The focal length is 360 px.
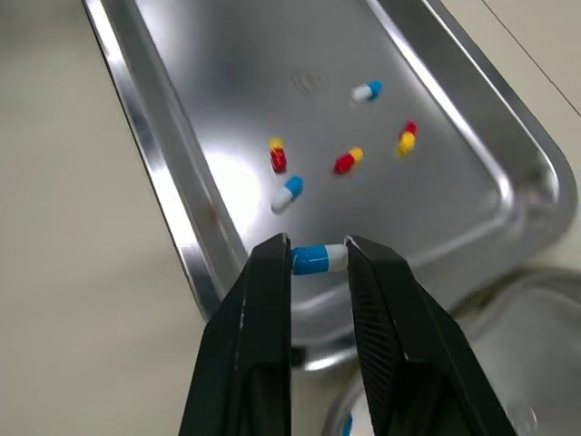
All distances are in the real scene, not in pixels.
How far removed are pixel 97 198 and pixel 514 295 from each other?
217mm

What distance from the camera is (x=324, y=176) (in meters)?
0.208

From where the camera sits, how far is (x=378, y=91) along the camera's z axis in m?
0.232

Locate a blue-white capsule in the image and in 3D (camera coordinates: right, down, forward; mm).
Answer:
(319, 258), at (8, 11, 100)

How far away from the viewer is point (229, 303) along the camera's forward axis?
2.78 inches

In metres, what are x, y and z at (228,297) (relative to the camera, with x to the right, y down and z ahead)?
(-0.013, 0.016, 0.072)

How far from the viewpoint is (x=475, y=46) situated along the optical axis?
23.1cm

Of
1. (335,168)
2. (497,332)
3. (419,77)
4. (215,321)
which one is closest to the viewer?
(215,321)

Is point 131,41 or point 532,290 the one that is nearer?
point 532,290

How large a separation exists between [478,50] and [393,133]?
0.263ft

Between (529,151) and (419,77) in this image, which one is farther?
(419,77)

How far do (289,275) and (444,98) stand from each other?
21.6 centimetres

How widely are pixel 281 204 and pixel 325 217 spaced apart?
2.5 centimetres

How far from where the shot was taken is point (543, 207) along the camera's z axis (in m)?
0.203

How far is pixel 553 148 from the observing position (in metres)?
0.209

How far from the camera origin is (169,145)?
0.189m

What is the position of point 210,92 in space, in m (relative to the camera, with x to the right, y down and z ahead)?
(-0.051, -0.079, 0.220)

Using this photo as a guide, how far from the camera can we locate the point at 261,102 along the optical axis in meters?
0.224
